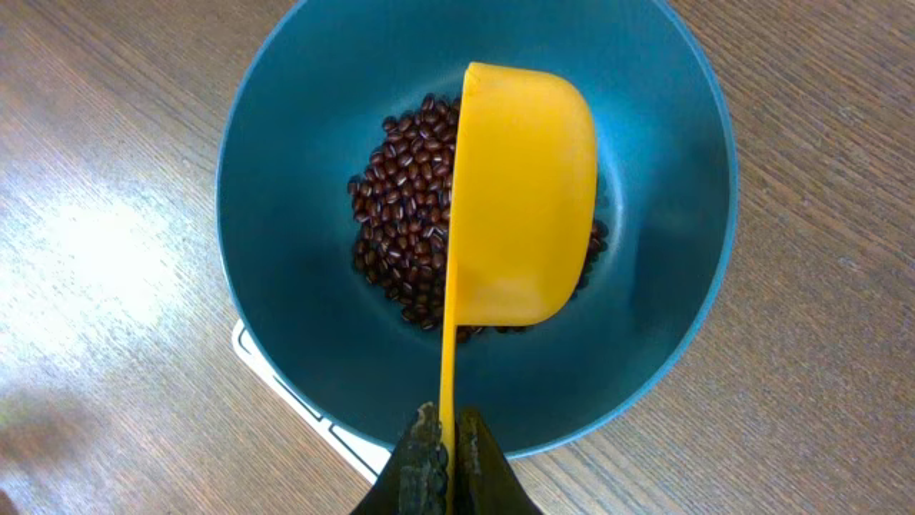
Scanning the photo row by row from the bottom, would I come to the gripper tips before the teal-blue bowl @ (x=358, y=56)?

yes

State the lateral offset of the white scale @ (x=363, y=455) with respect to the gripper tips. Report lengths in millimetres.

left: 48 millimetres

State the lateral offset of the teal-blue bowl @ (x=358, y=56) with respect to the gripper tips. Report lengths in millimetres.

left: 39 millimetres

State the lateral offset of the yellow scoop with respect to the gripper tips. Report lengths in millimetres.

right: 17 millimetres

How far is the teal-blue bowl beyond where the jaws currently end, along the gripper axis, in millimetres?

approximately 131 millimetres

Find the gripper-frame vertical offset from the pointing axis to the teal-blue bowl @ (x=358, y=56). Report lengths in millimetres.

up: 67 millimetres

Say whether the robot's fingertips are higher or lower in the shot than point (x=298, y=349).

lower

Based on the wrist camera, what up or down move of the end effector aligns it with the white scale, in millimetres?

down: 128 millimetres

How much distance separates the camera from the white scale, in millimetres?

approximately 246 millimetres

